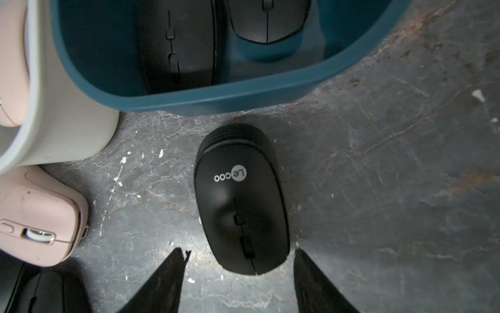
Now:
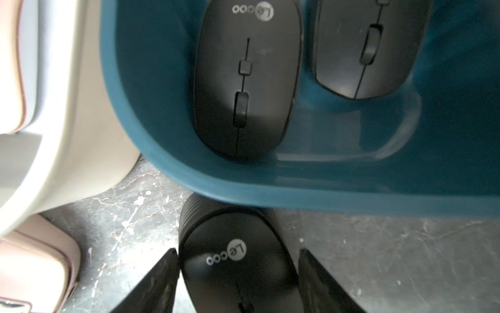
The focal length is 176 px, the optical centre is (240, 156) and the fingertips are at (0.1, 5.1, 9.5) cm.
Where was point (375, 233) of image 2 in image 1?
[308, 156]
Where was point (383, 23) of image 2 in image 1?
out of view
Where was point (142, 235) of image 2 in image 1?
[128, 185]
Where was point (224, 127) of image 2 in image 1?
[166, 85]
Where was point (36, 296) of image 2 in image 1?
[57, 228]
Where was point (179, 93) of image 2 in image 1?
[128, 65]
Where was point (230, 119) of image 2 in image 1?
[169, 77]
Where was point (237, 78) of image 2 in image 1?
[167, 43]
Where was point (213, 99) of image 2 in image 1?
[154, 64]
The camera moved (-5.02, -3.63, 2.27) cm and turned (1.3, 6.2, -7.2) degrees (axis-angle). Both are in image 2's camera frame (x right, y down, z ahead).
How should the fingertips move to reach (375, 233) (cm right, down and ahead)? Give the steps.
Same point in image 1: (308, 156)
Lens distortion: small
With the camera's turn undone = (308, 156) rotated by (-1.3, -6.2, 7.2) degrees = (286, 167)
Shift in x = 286 − 375 = -89 px
Pixels from centre = 286 − 240 = 46 px
Depth = (focal length × move right − pixels from centre × move ahead) / shift = (176 × (-5.02) − 46 × 2.27) / (-89) = (-883.52 − 104.42) / (-89) = -987.94 / (-89) = 11.1 cm
Right of the camera ≈ 8.6 cm
Down from the camera ≈ 4.5 cm
From the fingertips = (right, down, depth) − fingertips = (8.6, 4.5, 11.1) − (0.1, 5.1, 9.5) = (8.5, -0.6, 1.6) cm
Between the fingers? no
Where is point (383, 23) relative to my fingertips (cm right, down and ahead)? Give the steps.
Same point in image 1: out of view, so can't triangulate
Estimated depth ≈ 8.4 cm
Right of the camera ≈ 6.9 cm
Down from the camera ≈ -6.0 cm
From the fingertips = (right, down, depth) − fingertips = (6.9, -6.0, 8.4) − (0.1, 5.1, 9.5) = (6.8, -11.1, -1.1) cm
Between the fingers? no
